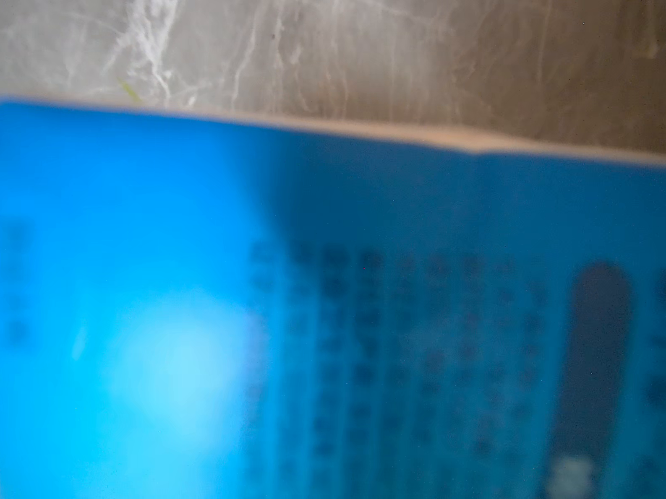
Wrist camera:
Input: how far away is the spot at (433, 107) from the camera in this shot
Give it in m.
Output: 0.087 m.
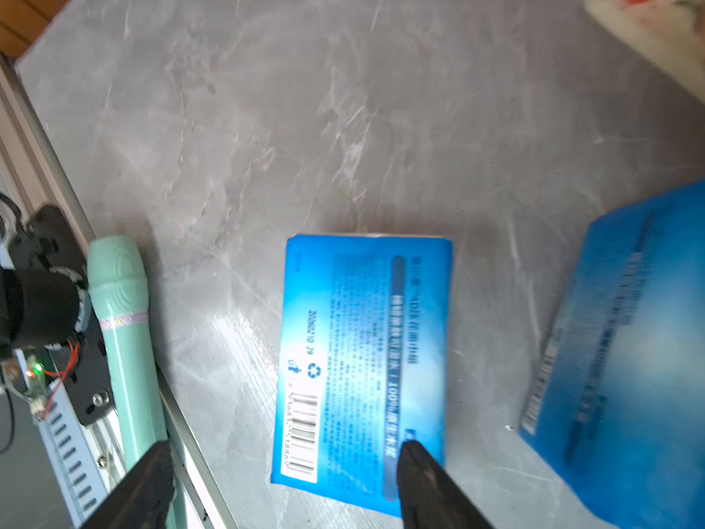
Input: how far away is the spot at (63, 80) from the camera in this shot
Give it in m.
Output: 0.315 m.
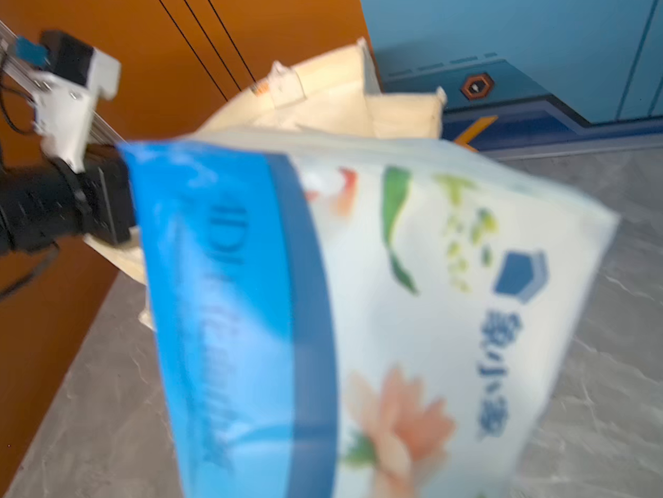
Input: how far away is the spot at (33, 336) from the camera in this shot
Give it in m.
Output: 0.675 m.
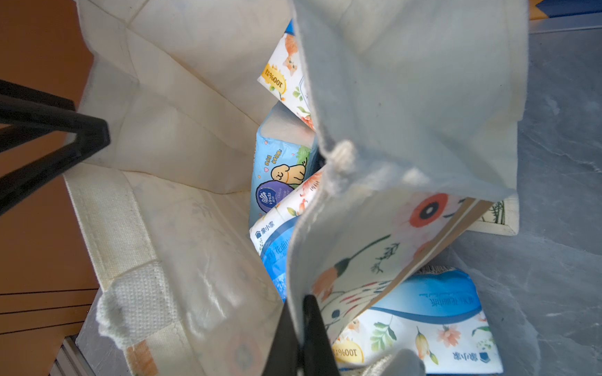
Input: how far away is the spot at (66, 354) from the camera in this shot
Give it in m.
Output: 0.541 m.
